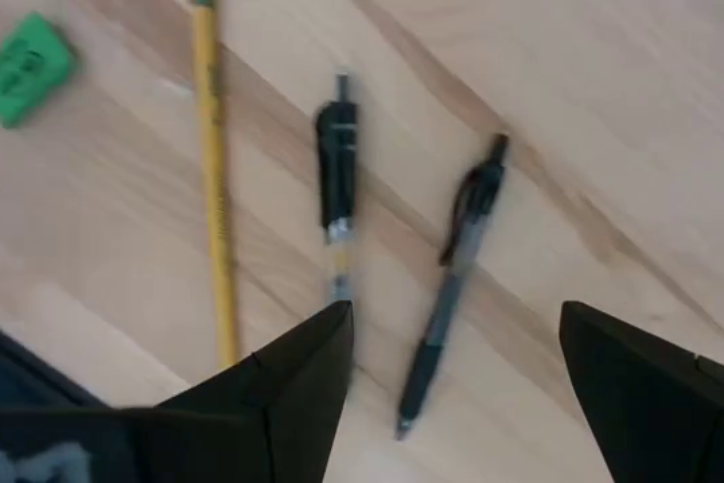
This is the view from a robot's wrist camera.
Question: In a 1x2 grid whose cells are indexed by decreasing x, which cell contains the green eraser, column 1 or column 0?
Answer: column 1

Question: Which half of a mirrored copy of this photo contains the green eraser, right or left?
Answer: right

